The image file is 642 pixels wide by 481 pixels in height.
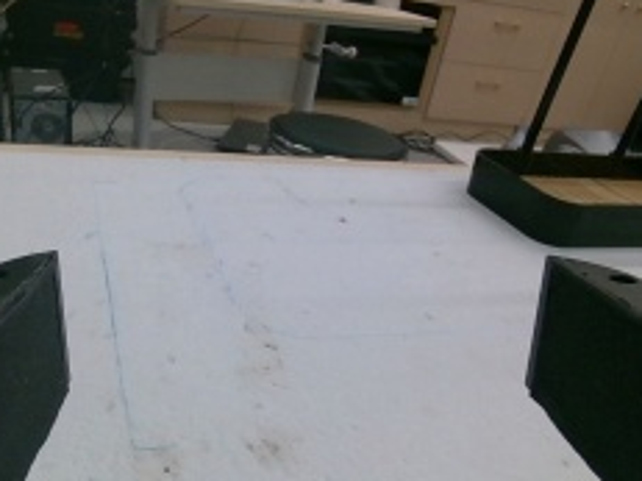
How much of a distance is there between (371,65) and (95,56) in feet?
4.04

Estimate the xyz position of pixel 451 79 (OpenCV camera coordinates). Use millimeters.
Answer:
(577, -728, 2862)

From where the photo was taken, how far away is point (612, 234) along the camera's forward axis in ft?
1.34

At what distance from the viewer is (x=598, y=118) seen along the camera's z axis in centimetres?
306.5

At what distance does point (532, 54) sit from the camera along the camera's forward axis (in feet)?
9.52

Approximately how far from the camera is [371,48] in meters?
2.80

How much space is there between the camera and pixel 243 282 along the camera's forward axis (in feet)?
0.94

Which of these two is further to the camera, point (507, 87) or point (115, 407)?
point (507, 87)

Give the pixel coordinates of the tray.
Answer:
[626, 198]

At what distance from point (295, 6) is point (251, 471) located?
145.1cm

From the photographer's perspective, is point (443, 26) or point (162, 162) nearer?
point (162, 162)

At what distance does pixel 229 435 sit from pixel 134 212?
0.17 metres

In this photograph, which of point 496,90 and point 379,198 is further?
point 496,90

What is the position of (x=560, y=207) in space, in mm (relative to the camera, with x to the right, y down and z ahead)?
(144, -20, 392)

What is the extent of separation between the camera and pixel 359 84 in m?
2.87

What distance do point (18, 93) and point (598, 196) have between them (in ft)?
4.85

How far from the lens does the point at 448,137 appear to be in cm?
299.1

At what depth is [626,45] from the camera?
9.641 feet
